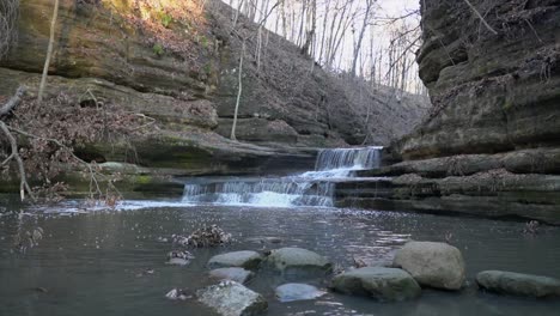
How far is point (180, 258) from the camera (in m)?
6.043
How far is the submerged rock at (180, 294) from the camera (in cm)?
442.4
